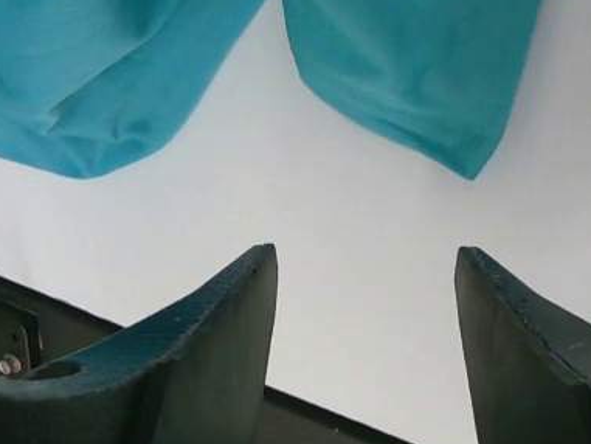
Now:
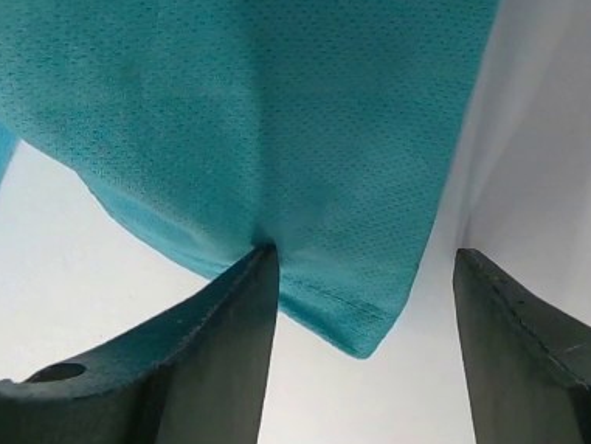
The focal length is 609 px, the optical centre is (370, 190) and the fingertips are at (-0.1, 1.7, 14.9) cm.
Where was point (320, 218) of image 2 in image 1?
[456, 56]
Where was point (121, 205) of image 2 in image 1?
[324, 51]
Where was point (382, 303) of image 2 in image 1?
[486, 132]
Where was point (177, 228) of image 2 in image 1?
[370, 62]
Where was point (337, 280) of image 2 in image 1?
[456, 116]
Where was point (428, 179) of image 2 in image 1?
[523, 28]
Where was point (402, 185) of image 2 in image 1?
[510, 32]
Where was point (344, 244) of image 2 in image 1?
[466, 81]
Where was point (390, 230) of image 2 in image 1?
[496, 68]
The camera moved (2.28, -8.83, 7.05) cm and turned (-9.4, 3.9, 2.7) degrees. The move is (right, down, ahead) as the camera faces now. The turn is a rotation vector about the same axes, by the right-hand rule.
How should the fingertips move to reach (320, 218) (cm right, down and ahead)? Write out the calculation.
In image 1: (456, 56)
Lens distortion: small
Corrected for the turn = (456, 56) rotated by (9.4, -3.9, -2.7) degrees = (408, -55)
Shift in y = -55 - 218 = -273 px
Pixels from centre = -55 - 190 = -245 px
Depth = (focal length * move down - pixels from centre * move ahead) / shift = (609 * (-8.83) - (-245) * 7.05) / (-273) = (-5377.47 - (-1727.25)) / (-273) = -3650.22 / (-273) = 13.4 cm
Right of the camera = (x - centre x) * depth / focal length = (320 - 370) * 13.4 / 609 = -1.1 cm
Down from the camera = (y - centre y) * depth / focal length = (218 - 190) * 13.4 / 609 = 0.6 cm
From the fingertips = (right, down, depth) - fingertips = (-1.1, 0.6, 13.4) - (-0.1, 1.7, 14.9) = (-1.0, -1.1, -1.5) cm
Between the fingers? no
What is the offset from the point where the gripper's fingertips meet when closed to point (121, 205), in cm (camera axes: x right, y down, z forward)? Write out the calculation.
In image 1: (324, 51)
Lens distortion: small
Corrected for the turn = (324, 51) rotated by (9.4, -3.9, -2.7) degrees = (269, -57)
Shift in y = -57 - 205 = -262 px
Pixels from centre = -57 - 190 = -247 px
Depth = (focal length * move down - pixels from centre * move ahead) / shift = (609 * (-8.83) - (-247) * 7.05) / (-262) = (-5377.47 - (-1741.35)) / (-262) = -3636.12 / (-262) = 13.9 cm
Right of the camera = (x - centre x) * depth / focal length = (121 - 370) * 13.9 / 609 = -5.7 cm
Down from the camera = (y - centre y) * depth / focal length = (205 - 190) * 13.9 / 609 = 0.3 cm
From the fingertips = (right, down, depth) - fingertips = (-5.7, 0.3, 13.9) - (-0.1, 1.7, 14.9) = (-5.6, -1.4, -1.0) cm
Between the fingers? no
